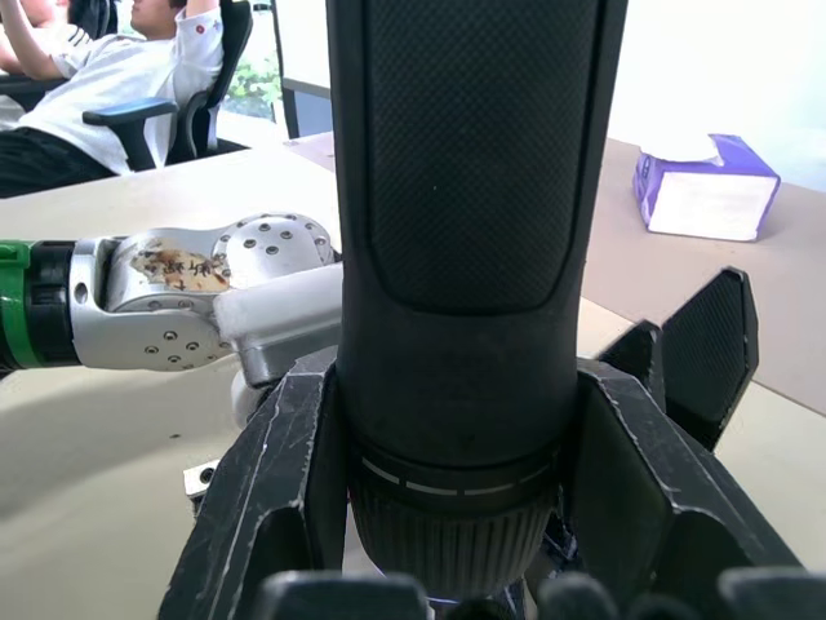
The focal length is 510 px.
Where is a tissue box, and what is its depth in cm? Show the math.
Location: (718, 196)
Opposite edges: (634, 177), (775, 192)
Span in pixels = sqrt((775 - 634)^2 + (192 - 177)^2) = 142 px
True span: about 12.1 cm
Distance = focal length * true span / span in pixels = 510 * 12.1 / 142 = 43.5 cm
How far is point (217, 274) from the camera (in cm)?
22.5
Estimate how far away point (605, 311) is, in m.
0.370
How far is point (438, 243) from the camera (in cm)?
6.1
